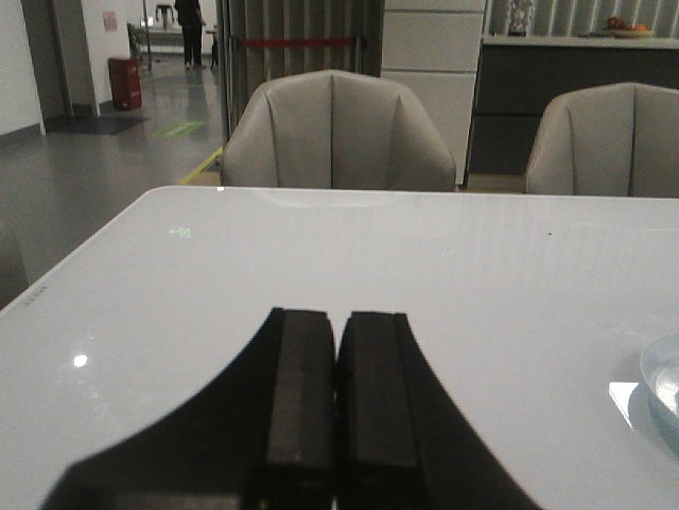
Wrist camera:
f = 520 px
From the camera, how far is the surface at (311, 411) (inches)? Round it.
3
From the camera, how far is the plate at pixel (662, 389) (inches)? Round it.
17
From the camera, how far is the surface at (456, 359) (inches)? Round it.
18
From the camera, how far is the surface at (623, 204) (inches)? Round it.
34
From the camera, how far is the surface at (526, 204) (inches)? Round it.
34
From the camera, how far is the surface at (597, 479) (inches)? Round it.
13
